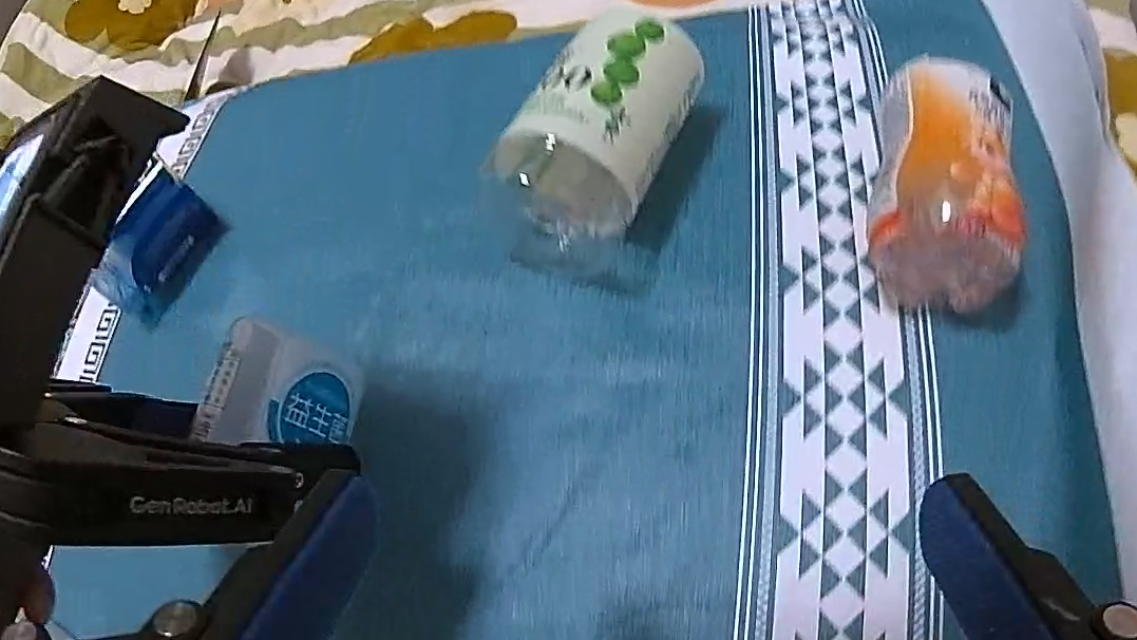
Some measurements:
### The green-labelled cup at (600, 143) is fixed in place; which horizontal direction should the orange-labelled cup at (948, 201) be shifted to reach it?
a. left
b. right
a

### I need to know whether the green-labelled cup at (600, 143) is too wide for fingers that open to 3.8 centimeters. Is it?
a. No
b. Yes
b

